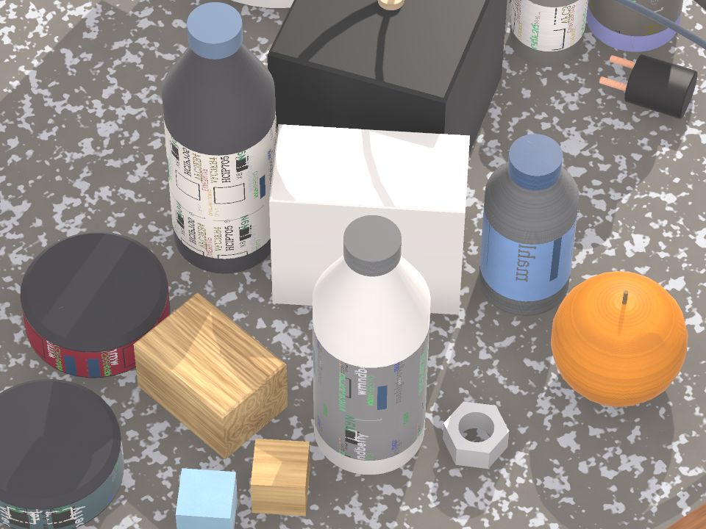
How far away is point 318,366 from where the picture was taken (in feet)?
4.77

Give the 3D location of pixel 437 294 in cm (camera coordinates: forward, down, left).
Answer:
(156.0, 1.8, -4.9)

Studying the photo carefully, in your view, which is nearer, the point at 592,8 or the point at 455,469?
the point at 455,469

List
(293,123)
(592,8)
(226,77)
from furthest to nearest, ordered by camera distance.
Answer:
(592,8)
(293,123)
(226,77)

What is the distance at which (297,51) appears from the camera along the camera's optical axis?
1540 millimetres

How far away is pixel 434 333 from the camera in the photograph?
1.57m

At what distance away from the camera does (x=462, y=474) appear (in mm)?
1511

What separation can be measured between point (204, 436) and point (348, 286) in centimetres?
16.7

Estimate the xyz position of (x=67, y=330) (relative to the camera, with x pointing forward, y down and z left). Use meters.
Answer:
(1.525, 0.037, 0.162)

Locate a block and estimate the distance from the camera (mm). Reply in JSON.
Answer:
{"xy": [211, 375], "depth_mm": 1496}

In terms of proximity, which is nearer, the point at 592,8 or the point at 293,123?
the point at 293,123

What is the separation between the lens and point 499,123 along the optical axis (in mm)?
1661

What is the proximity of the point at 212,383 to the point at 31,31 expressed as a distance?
327mm

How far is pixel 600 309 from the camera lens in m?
1.49

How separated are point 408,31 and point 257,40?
0.18 meters

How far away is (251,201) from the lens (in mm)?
1544

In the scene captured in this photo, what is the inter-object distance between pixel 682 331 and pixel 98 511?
1.117ft

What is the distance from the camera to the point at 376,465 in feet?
4.93

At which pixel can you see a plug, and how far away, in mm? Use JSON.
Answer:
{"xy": [656, 84], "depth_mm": 1648}
